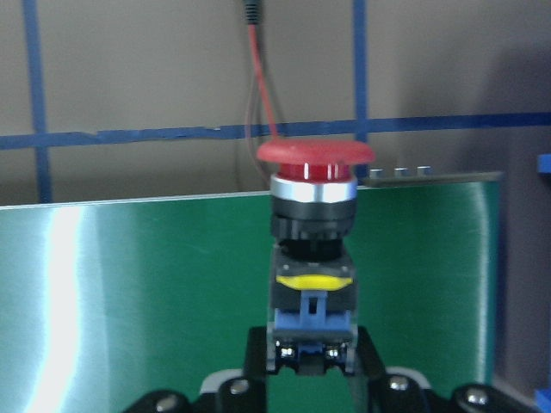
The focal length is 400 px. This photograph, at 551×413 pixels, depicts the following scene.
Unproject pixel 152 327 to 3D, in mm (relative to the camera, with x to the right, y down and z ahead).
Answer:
(-76, 74, 238)

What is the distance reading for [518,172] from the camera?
0.30 meters

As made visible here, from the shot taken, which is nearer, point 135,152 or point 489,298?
point 489,298

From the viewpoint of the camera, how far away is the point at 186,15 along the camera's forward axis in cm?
28.3

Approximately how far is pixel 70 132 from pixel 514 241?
34.5cm

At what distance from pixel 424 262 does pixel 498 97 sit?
0.15 metres

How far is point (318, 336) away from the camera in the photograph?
13.5 centimetres

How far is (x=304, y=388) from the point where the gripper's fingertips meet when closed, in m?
0.10

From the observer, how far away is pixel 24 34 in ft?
0.93

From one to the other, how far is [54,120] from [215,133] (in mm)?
118

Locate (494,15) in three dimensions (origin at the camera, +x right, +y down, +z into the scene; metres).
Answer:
(0.155, -0.136, 0.287)

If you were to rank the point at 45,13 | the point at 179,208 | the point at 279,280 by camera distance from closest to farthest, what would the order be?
the point at 279,280, the point at 179,208, the point at 45,13

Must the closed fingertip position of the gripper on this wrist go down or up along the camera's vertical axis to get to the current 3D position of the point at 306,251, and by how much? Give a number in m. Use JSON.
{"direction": "up", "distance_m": 0.044}

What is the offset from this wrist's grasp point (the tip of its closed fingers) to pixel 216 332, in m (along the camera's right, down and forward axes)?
(-0.049, 0.017, 0.079)

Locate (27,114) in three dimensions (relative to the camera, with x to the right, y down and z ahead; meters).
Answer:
(-0.184, -0.066, 0.289)

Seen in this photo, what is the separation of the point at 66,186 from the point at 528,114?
1.140 ft

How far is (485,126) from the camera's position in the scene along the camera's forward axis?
11.65 inches

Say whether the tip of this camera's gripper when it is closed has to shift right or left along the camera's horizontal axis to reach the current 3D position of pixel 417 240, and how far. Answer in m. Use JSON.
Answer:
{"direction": "right", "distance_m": 0.070}

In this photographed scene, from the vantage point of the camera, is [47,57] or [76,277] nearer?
[76,277]

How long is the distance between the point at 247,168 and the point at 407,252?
12.9 cm

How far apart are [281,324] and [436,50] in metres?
0.24

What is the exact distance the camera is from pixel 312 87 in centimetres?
29.0

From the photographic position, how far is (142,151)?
29.3cm

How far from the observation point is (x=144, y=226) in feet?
0.76

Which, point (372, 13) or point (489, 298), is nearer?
point (489, 298)

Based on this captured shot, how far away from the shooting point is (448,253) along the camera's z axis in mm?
237

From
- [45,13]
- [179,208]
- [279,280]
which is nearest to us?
[279,280]
